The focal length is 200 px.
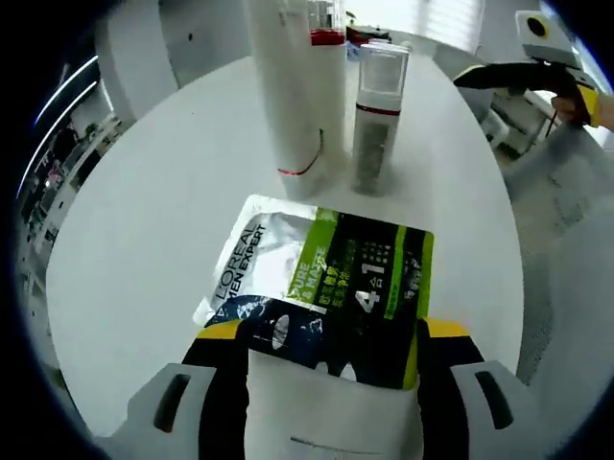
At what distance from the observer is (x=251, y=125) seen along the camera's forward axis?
0.253 metres

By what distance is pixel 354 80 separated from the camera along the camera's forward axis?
13.89 inches

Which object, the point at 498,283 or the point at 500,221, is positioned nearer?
the point at 498,283

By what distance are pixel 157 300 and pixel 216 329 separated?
98mm

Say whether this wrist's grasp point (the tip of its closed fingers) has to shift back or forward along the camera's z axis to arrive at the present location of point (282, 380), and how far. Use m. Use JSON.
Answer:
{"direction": "back", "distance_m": 0.022}

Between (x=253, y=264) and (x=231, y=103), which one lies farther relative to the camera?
(x=231, y=103)

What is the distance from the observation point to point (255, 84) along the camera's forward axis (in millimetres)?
379

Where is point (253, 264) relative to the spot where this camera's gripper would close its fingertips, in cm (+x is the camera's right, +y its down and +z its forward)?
(-5.0, -3.1, 1.5)

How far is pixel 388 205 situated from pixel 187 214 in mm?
195

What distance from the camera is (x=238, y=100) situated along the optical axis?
32.5cm

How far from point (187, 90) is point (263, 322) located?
0.931 m

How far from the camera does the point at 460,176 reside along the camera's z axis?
7.43 inches

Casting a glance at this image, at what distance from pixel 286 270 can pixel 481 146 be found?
33.1cm

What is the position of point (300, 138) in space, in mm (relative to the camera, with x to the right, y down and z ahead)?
(-17, -65, 123)

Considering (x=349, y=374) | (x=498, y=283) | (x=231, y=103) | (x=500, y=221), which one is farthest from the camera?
(x=231, y=103)

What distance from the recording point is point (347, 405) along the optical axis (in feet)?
0.306

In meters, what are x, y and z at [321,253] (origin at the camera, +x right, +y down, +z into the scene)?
(-0.003, 0.012, 0.143)

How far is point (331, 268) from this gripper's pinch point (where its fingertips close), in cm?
3.2

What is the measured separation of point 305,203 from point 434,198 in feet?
0.393

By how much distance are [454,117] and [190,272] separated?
452 millimetres

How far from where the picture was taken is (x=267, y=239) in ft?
0.493

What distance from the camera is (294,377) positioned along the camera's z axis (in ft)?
0.341

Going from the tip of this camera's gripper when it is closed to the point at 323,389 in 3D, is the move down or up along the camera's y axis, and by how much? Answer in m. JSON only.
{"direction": "down", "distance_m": 0.044}

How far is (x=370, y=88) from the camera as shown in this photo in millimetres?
91

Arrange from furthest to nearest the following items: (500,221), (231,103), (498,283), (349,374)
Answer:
(231,103) → (500,221) → (498,283) → (349,374)

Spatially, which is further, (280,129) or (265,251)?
(265,251)

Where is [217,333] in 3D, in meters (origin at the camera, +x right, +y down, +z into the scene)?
(-0.056, 0.050, 0.085)
